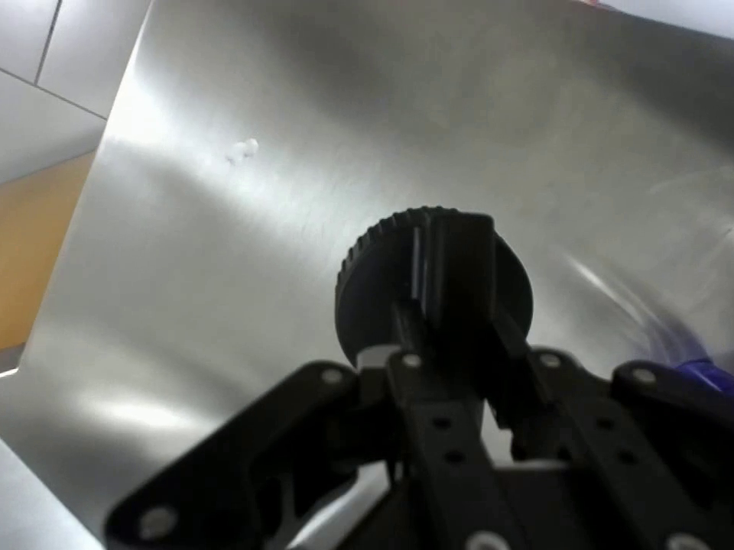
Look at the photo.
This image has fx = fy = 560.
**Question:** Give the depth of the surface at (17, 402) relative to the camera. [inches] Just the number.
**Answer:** 16.8

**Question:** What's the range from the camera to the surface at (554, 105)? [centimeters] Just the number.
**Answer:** 36.3

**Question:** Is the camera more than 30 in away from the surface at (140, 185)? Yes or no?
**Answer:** No

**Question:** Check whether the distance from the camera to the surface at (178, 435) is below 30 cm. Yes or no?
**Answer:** No

